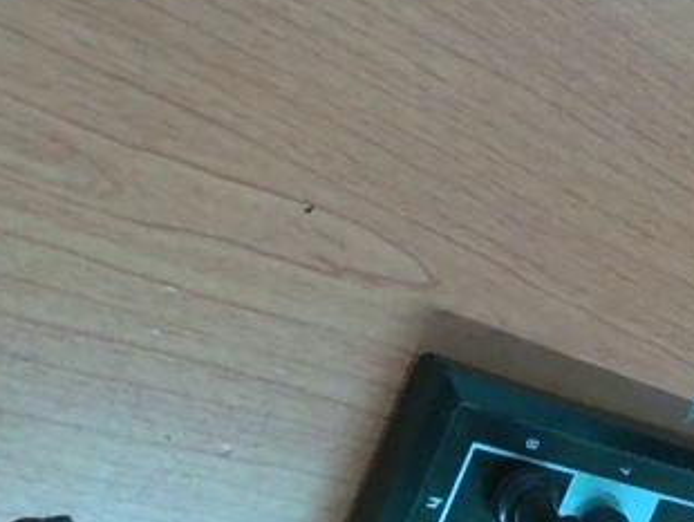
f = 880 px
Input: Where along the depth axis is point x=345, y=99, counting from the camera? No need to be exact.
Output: Somewhere near 8 in.
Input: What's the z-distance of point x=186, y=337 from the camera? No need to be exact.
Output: It's 8 in away.
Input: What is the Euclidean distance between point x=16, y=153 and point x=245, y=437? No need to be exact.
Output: 3 in
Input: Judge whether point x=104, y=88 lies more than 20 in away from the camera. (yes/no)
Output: no
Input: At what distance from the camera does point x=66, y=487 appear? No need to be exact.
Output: Its depth is about 8 in.
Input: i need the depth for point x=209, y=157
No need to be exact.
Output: 7 in.
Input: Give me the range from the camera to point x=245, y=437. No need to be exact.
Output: Roughly 8 in from the viewpoint.
